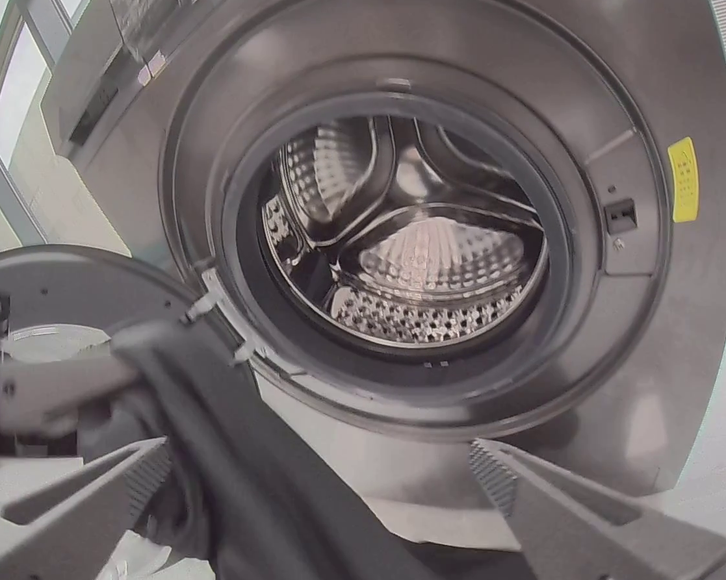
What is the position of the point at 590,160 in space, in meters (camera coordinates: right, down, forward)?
(0.149, -0.080, 0.191)

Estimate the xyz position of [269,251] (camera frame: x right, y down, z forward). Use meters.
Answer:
(-0.114, -0.047, 0.399)

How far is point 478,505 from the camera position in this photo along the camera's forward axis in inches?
19.36

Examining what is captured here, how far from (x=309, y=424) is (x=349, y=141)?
442 mm

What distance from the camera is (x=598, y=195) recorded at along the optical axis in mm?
202

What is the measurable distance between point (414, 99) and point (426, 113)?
11 mm

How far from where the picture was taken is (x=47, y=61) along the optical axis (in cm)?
81.4

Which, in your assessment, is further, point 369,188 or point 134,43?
point 369,188

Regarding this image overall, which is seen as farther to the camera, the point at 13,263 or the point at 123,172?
the point at 123,172

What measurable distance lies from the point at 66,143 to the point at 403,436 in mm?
545

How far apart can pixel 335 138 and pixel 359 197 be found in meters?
0.108

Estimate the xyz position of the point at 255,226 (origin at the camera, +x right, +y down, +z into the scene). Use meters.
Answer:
(-0.117, -0.070, 0.353)

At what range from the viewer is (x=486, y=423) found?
1.191ft

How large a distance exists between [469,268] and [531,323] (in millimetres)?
291

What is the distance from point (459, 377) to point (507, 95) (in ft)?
0.877

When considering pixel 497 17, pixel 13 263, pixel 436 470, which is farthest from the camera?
pixel 436 470

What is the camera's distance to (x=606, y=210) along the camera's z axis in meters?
0.204

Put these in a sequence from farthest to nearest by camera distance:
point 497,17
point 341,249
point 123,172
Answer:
point 341,249, point 123,172, point 497,17

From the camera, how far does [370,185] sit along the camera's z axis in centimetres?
53.6

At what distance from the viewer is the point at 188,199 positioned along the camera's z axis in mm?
301

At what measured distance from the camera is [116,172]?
294mm

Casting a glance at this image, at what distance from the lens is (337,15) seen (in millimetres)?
175

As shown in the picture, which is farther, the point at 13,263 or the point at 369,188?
the point at 369,188
